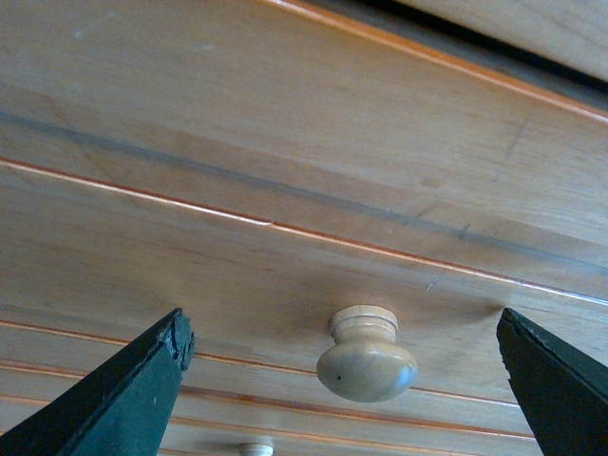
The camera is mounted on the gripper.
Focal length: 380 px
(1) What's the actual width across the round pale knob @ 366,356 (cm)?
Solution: 2.1 centimeters.
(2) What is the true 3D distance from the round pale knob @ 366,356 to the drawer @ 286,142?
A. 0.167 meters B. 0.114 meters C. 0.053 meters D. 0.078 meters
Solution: C. 0.053 meters
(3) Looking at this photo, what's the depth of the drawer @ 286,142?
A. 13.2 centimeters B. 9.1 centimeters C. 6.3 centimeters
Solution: C. 6.3 centimeters
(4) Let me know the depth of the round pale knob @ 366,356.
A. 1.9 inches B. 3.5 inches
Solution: B. 3.5 inches
